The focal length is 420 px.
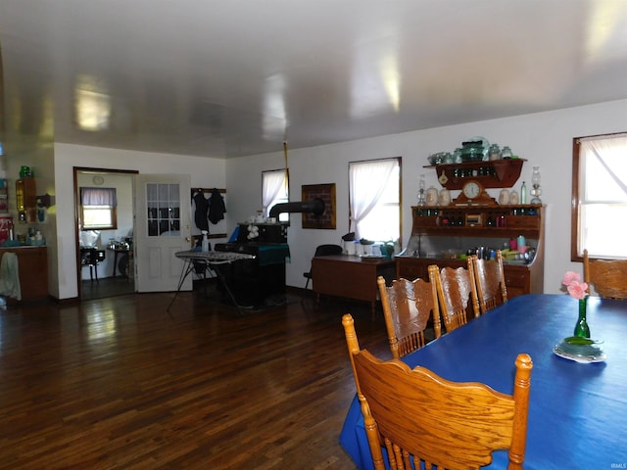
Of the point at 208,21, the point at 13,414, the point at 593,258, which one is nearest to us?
the point at 208,21

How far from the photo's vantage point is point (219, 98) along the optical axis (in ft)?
12.8

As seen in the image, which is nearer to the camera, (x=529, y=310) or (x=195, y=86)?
(x=529, y=310)

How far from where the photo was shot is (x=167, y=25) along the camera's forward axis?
2416 millimetres

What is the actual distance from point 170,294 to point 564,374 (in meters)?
6.46

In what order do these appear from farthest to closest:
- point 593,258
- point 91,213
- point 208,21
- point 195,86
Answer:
point 91,213 → point 593,258 → point 195,86 → point 208,21

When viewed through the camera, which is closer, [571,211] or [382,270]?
[571,211]

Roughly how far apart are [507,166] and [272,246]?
3.44 meters

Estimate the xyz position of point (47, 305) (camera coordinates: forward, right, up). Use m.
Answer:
(6.26, -3.93, -1.05)

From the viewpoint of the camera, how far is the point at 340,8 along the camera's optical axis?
222cm

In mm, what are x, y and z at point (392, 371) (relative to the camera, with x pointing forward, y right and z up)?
(982, 183, -317)

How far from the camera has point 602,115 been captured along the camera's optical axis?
4.16 metres

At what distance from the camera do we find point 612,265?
9.50 ft

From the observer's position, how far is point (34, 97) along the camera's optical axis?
12.6 feet

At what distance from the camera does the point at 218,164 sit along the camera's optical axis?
830cm

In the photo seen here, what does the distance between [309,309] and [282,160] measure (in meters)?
2.79

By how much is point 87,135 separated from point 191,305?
2727 millimetres

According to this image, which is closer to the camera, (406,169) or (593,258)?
(593,258)

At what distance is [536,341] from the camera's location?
74.4 inches

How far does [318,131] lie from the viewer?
552 centimetres

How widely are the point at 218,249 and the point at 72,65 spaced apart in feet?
13.7

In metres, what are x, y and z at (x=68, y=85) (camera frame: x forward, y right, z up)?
(3.49, -2.02, 1.23)

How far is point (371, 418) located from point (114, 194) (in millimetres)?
8733
